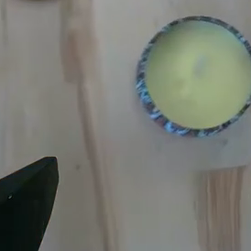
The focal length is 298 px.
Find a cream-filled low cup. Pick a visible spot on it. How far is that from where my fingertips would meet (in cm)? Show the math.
Where the fingertips would meet: pixel (161, 170), depth ≈ 11.0 cm
Cream-filled low cup: pixel (197, 76), depth ≈ 15.5 cm
Forward = object depth - fingertip depth = 15.5 - 11.0 = 4.5 cm
Right of the fingertips ≈ 2.3 cm
Down from the fingertips ≈ -4.1 cm
Total distance = √(forward² + right² + down²) = √(4.5² + 2.3² + (-4.1)²) = 6.5 cm
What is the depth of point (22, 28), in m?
0.188
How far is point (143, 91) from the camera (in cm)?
15.9
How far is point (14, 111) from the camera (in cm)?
18.6
